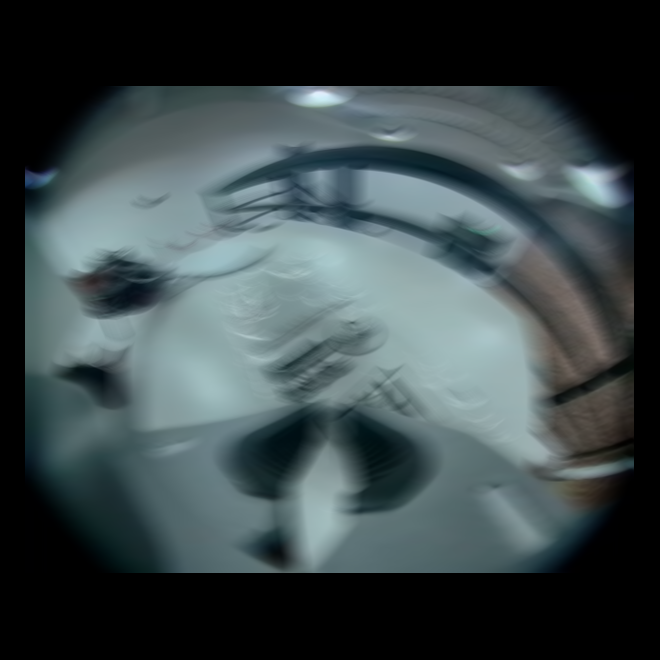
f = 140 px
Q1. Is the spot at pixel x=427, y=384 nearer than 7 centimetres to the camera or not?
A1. no

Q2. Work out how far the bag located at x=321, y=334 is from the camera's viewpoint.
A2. about 15.0 centimetres

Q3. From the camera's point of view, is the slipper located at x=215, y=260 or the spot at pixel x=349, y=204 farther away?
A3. the spot at pixel x=349, y=204

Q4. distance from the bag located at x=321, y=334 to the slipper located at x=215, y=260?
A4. about 33.8 centimetres

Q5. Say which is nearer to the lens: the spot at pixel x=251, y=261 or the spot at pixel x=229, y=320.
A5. the spot at pixel x=229, y=320

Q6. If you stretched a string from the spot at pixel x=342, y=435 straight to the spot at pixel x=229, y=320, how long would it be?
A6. about 18.5 centimetres

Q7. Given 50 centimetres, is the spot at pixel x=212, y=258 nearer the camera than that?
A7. yes

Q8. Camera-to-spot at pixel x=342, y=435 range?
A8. about 10.0 centimetres

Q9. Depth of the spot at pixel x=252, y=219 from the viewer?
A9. about 207.4 centimetres

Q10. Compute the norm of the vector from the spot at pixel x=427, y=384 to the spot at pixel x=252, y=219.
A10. about 325.2 centimetres

